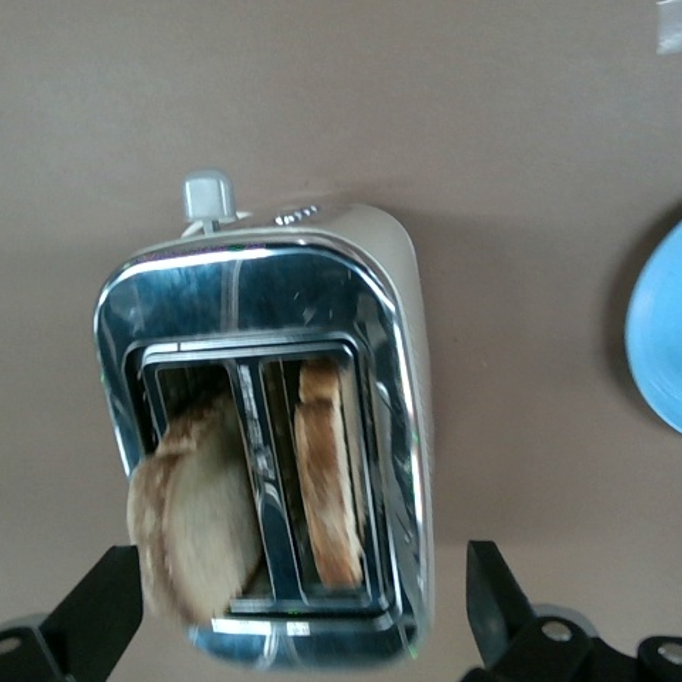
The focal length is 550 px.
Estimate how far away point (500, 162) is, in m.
0.38
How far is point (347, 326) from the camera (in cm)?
24.0
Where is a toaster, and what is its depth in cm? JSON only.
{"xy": [263, 291], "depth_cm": 24.0}
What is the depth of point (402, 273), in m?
0.30
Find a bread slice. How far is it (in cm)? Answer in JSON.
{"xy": [191, 510], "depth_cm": 25.3}
